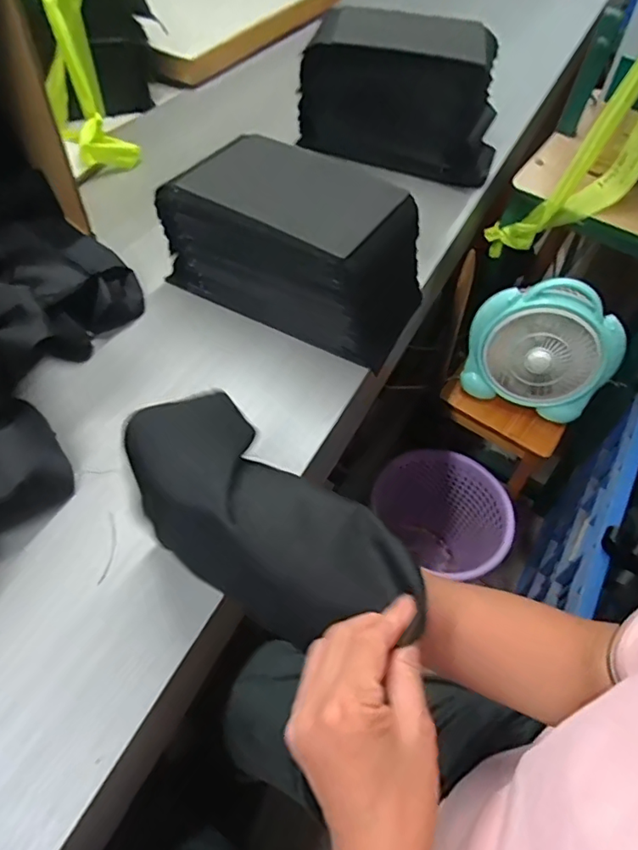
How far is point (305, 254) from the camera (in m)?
0.579
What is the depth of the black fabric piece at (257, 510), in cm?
39.1
